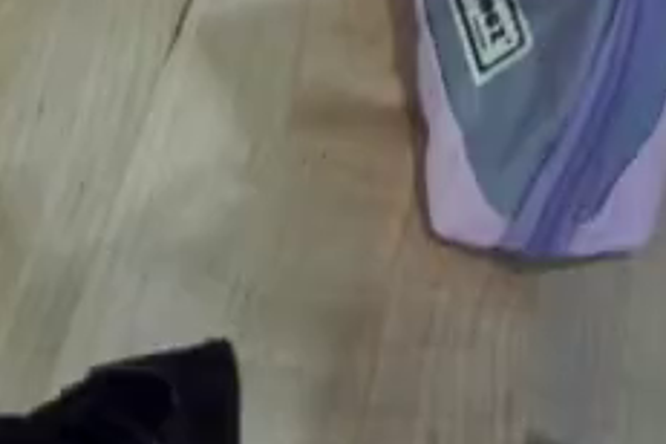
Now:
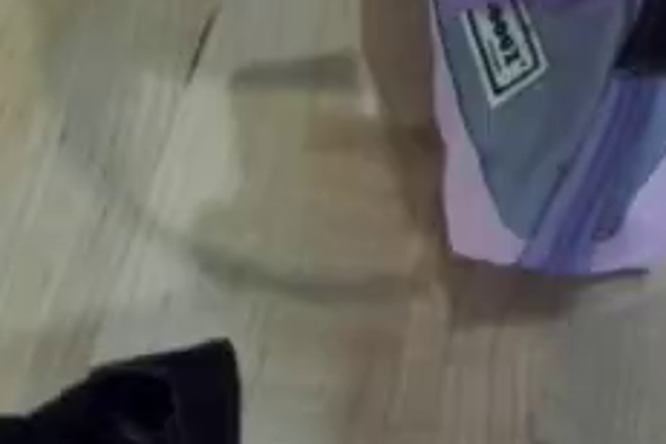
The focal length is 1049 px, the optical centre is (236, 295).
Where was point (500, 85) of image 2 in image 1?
[484, 62]
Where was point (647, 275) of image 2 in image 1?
[629, 258]
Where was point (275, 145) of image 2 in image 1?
[257, 121]
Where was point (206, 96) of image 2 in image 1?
[187, 70]
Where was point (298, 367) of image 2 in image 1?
[277, 347]
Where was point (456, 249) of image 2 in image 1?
[439, 229]
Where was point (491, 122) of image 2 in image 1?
[475, 100]
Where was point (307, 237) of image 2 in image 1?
[288, 215]
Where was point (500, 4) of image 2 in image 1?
out of view
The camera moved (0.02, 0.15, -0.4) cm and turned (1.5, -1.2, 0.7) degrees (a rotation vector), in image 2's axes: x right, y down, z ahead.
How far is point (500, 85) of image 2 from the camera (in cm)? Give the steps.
Match in image 1: (484, 62)
Lens distortion: small
With the camera's turn undone = (484, 62) rotated by (-1.5, 1.2, -0.7) degrees = (503, 86)
Shift in x = 503 − 500 = 3 px, too small to triangulate
Depth ≈ 30.8 cm
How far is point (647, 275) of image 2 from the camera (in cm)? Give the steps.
Match in image 1: (629, 258)
Lens distortion: small
With the camera's turn undone = (629, 258) rotated by (-1.5, 1.2, -0.7) degrees = (654, 280)
Shift in x = 654 − 647 = 7 px, too small to triangulate
Depth ≈ 33.9 cm
